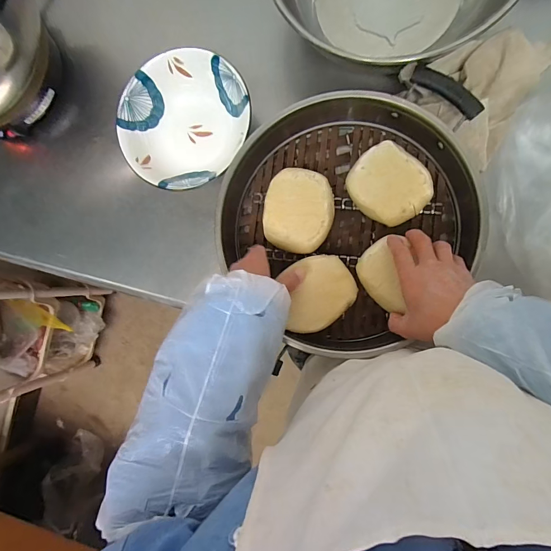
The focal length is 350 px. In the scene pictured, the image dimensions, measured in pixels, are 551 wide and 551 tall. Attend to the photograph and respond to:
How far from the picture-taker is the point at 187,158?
55.0 centimetres

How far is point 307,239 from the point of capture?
1.507ft

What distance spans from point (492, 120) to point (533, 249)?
190 mm

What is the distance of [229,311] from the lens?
33.6cm

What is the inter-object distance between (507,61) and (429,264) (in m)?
0.305

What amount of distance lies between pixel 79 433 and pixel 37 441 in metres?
0.279

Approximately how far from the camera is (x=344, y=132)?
1.714ft

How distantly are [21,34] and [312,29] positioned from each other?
405 millimetres

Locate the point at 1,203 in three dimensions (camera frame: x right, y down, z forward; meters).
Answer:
(-0.505, -0.134, 0.643)

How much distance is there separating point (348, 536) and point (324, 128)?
503 millimetres

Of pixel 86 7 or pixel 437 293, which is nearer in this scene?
pixel 437 293

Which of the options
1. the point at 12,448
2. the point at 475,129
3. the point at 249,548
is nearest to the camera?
the point at 249,548

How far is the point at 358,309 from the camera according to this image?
0.507 m

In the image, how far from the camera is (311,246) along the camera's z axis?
46.4 centimetres

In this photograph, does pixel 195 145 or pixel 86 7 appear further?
pixel 86 7

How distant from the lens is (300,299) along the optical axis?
446 mm

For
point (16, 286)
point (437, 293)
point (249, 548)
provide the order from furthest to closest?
1. point (16, 286)
2. point (437, 293)
3. point (249, 548)

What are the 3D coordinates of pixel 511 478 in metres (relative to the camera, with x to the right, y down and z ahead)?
(0.108, 0.093, 0.159)

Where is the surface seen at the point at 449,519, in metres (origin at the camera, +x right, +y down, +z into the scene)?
(0.073, 0.102, 0.145)

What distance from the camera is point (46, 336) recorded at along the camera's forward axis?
113.8cm

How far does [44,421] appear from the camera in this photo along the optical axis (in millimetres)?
1460

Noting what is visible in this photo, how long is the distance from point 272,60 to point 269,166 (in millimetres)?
195

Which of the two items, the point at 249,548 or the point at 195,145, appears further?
the point at 195,145
